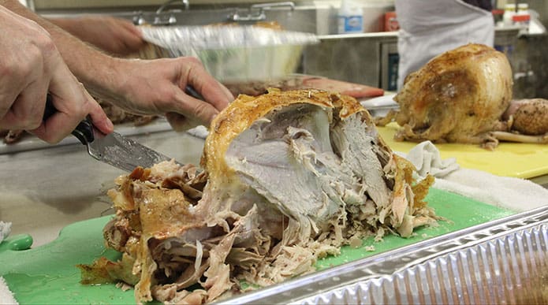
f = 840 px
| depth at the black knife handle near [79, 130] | 914 mm |
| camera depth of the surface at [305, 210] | 909 mm |
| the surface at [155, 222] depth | 823 mm |
